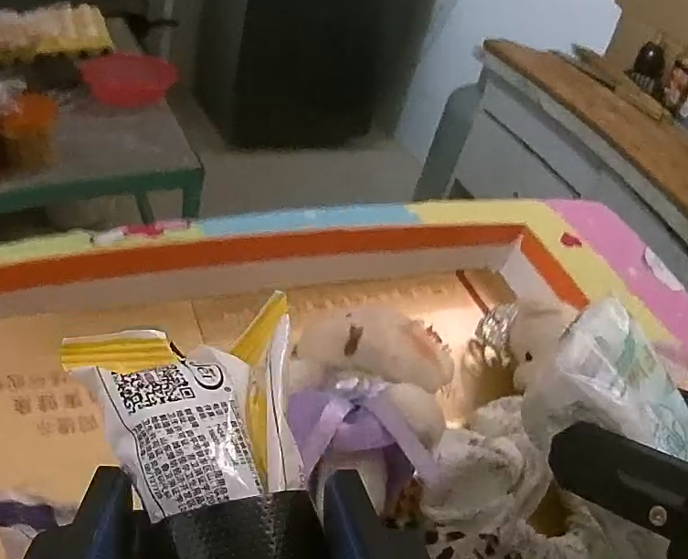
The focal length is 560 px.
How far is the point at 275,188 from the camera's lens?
5.964 feet

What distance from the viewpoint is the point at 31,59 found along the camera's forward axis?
3.300ft

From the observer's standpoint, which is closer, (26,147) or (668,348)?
(668,348)

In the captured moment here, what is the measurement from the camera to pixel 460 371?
0.252 m

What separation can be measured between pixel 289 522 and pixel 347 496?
0.48 inches

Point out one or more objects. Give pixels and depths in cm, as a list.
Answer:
- purple bow (334, 421): 16.4 cm
- leopard-print plush (484, 543): 15.2 cm
- orange-rimmed cardboard box (206, 262): 23.4 cm
- counter (628, 112): 98.1 cm

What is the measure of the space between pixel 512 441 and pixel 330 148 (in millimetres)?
2006

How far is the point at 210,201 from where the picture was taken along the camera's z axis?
5.511 ft

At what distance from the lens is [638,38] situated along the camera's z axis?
4.099 ft

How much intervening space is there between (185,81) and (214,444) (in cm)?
224.7

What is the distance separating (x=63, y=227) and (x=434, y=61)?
1.422m

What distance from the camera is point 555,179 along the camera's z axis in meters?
0.995

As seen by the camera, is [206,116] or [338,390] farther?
[206,116]

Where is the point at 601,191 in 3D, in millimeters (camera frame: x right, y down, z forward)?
(449, -157, 898)

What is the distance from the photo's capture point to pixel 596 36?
138.7 centimetres

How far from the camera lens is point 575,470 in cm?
13.0

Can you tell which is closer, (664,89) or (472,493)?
(472,493)

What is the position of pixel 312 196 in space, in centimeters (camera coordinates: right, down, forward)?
(-9.7, -26.9, 183.1)
